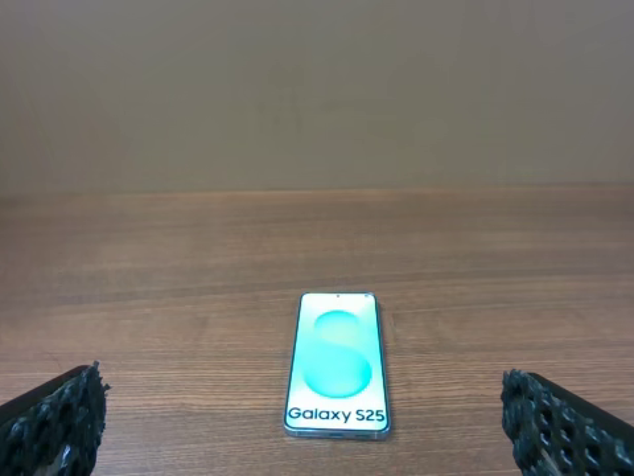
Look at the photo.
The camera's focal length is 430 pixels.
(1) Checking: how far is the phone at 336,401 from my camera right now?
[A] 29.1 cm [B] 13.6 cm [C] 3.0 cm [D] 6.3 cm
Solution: A
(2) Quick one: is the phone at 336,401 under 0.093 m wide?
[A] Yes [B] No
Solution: A
